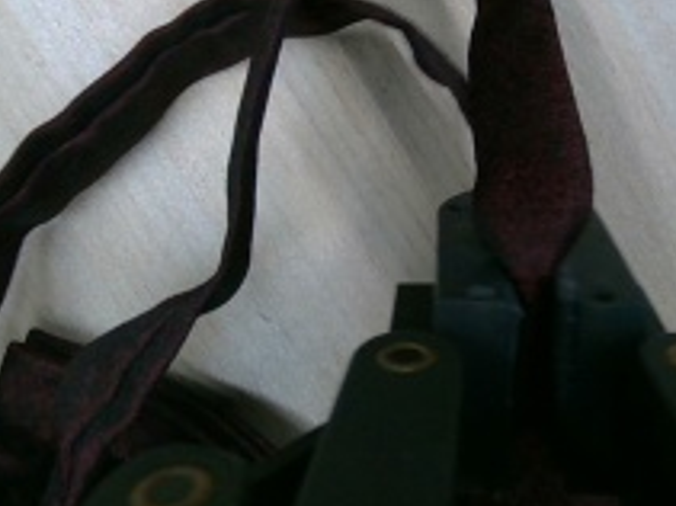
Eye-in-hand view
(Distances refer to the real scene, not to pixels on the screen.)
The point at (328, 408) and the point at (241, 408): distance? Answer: roughly 1.5 cm
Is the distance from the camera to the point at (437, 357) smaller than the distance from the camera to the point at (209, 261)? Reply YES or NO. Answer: YES
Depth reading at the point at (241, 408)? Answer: roughly 12.5 cm
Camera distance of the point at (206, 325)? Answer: roughly 12.2 cm
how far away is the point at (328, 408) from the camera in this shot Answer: roughly 12.3 cm
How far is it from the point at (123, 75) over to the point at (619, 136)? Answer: roughly 8.0 cm
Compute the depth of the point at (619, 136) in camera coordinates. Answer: roughly 11.0 cm
